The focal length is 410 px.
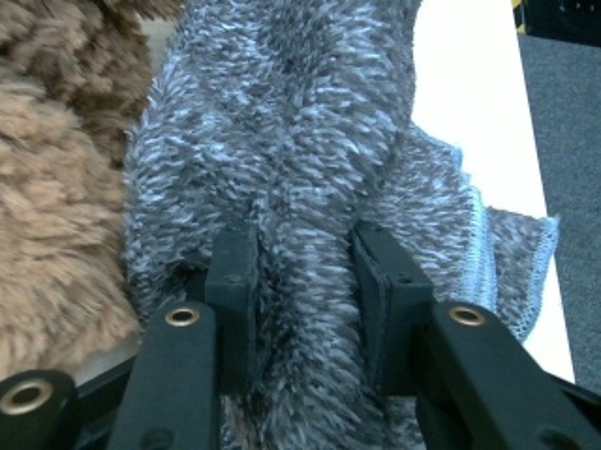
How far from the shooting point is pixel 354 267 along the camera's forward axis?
0.094 m

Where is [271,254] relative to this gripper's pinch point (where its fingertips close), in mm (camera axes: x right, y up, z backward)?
(-5, 0, 18)

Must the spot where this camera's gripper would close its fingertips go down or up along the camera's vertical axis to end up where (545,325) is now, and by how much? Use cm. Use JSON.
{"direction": "down", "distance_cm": 3.3}

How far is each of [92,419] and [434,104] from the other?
19.5cm

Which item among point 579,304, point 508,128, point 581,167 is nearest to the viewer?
point 508,128

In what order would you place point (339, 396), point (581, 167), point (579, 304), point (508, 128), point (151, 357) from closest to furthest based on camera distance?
point (151, 357), point (339, 396), point (508, 128), point (579, 304), point (581, 167)

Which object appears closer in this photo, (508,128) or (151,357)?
(151,357)

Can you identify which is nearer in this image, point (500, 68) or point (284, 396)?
point (284, 396)

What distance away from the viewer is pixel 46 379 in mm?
58

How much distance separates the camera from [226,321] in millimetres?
76

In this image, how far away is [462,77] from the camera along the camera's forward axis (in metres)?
0.215

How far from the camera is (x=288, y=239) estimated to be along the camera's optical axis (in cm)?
9.4

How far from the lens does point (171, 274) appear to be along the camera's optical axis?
0.103 metres

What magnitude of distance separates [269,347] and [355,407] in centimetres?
2.2

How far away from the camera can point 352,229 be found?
100 mm

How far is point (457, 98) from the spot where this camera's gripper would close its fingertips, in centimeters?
14.1

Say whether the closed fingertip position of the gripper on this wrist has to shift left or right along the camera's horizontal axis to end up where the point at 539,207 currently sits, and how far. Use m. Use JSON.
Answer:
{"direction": "right", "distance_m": 0.106}

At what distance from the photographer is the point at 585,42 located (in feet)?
3.910

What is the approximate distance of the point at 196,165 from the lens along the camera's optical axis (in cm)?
10.2

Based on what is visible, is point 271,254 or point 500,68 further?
point 500,68

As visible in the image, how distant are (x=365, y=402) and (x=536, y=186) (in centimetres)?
15.0

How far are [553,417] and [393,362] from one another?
0.103 ft

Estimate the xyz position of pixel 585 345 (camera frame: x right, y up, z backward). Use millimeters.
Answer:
(545, -234, -834)

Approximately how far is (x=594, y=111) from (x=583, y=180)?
0.736ft

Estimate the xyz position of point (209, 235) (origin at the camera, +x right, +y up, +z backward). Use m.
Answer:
(-0.023, -0.003, -0.102)

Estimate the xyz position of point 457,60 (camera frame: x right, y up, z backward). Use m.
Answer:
(0.081, 0.085, -0.219)

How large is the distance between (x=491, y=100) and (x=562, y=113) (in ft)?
3.448
